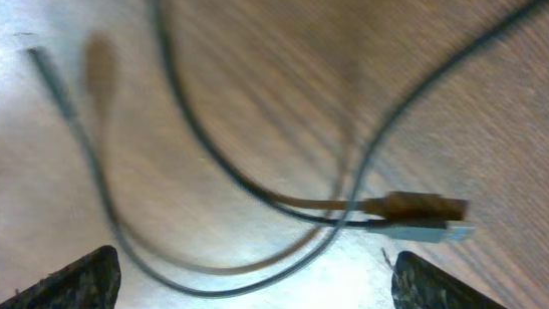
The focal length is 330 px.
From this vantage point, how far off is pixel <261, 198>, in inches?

~6.8 inches

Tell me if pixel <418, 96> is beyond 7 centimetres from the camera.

yes

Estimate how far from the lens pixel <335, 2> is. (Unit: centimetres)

~13.6 centimetres

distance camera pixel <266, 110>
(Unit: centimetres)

~15.5 centimetres

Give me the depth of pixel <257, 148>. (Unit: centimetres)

~16.3 centimetres

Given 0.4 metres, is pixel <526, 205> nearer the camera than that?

yes

